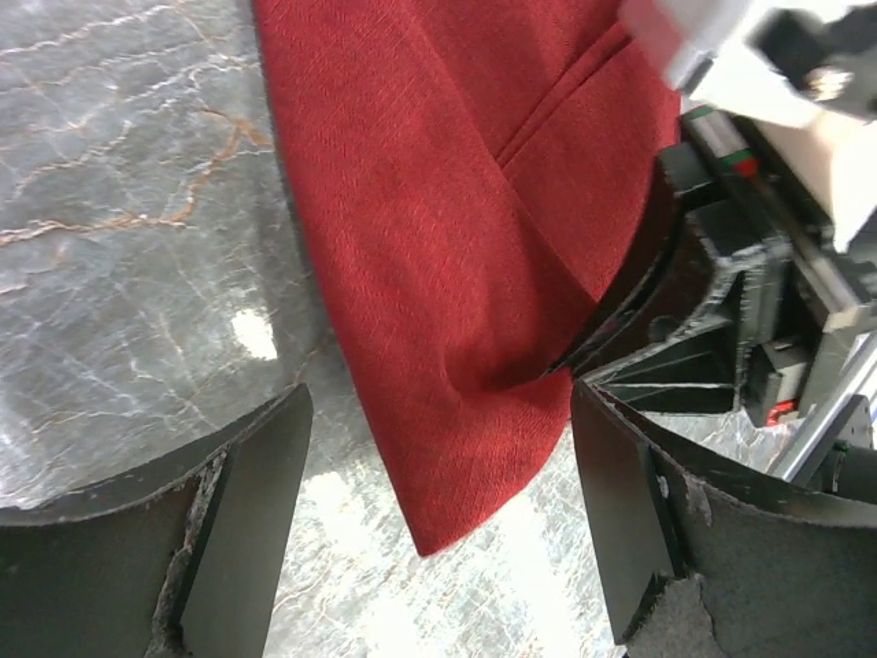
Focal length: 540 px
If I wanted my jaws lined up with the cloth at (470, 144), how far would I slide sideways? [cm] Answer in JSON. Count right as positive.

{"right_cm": 1.2}

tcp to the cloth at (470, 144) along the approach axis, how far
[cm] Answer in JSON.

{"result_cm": 11.1}

